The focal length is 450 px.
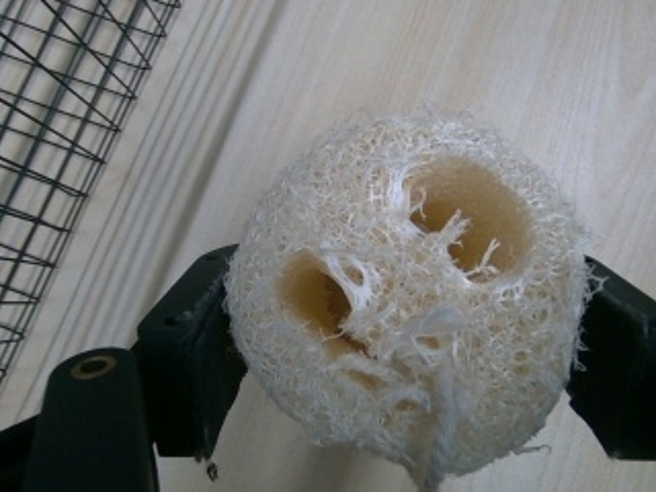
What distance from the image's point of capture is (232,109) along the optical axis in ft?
0.55

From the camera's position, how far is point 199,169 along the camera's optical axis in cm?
16.6

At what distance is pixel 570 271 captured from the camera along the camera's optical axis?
67 millimetres

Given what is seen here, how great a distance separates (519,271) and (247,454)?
124 millimetres

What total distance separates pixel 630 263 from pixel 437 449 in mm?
140

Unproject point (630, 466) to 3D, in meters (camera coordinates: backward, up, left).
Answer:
(-0.150, -0.078, -0.106)

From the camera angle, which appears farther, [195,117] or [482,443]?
[195,117]

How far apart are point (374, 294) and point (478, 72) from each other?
0.446ft

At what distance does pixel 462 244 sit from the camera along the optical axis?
75 mm

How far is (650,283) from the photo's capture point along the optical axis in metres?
0.16

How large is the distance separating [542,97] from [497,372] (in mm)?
141

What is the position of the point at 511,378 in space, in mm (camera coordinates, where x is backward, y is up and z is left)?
(-63, -19, -27)

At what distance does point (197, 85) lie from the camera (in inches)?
6.67

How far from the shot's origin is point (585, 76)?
168 millimetres

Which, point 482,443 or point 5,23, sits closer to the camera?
point 482,443

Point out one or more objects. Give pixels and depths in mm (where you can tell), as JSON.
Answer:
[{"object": "loofah", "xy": [400, 298], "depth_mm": 66}, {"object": "black wire basket", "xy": [1, 154]}]

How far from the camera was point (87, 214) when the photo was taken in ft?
0.54
